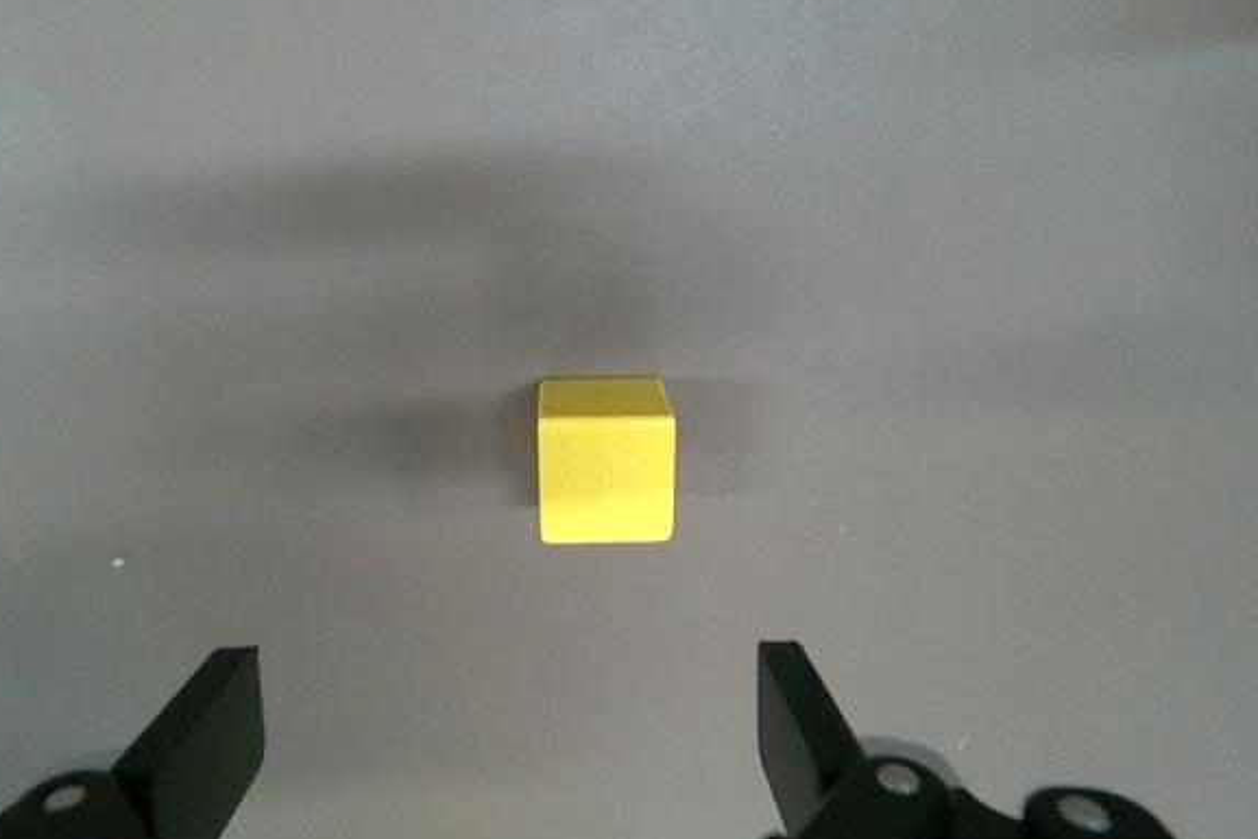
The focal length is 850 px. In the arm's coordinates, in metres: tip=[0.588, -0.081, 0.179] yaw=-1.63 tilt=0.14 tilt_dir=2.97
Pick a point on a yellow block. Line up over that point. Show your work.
Yellow block: pixel (607, 430)
Spot straight below the gripper: (539, 398)
Gap right in the image ≈ 0.024 m
Gap up in the image ≈ -0.007 m
Image right, in the arm's axes = (cos(yaw), sin(yaw)) = (cos(-1.63), sin(-1.63)) = (-0.059, -0.998)
Image up, in the arm's axes = (-sin(yaw), cos(yaw)) = (0.998, -0.059)
Move = gap right × image right + gap up × image up = 0.024 × (-0.059, -0.998) + (-0.007) × (0.998, -0.059) = (-0.008, -0.024) m
New position = tip + move = (0.588, -0.081) + (-0.008, -0.024) = (0.580, -0.105) m
Length of the move = √((-0.008)² + (-0.024)²) = 0.025 m
Lined up before the move (within 0.02 m)? 0.025 ≥ 0.02, so no
